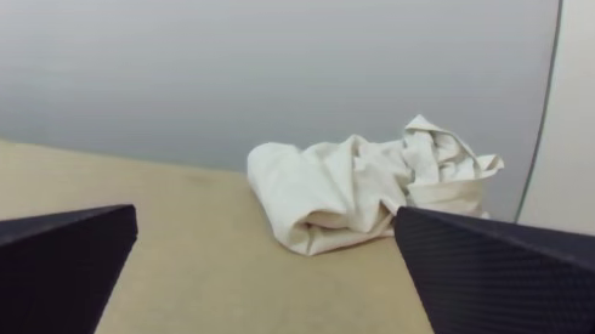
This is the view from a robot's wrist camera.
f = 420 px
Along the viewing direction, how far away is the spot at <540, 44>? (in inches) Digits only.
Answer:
26.3
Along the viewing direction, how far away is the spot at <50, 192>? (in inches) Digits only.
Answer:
15.9
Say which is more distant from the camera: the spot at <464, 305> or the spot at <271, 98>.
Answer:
spot at <271, 98>
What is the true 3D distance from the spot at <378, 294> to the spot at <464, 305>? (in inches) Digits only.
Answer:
10.8
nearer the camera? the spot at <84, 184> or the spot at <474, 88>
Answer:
spot at <84, 184>
